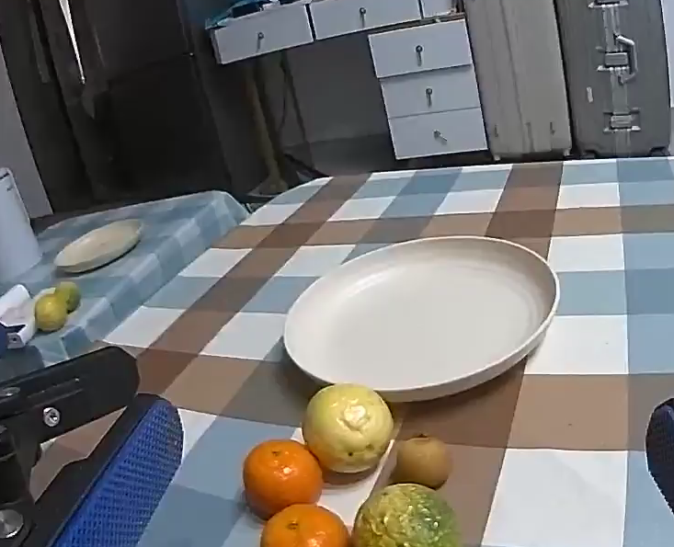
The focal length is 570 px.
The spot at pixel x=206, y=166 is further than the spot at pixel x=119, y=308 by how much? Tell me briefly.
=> Just about 4.9 feet.
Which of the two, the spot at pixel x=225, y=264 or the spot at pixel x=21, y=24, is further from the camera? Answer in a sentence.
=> The spot at pixel x=21, y=24 sits farther back.
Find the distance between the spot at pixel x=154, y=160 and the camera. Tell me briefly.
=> About 8.2 feet.
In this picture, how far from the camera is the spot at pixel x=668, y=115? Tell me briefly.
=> Depth: 5.4 feet.
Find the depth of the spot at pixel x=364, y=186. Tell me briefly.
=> 2.5 feet or so.
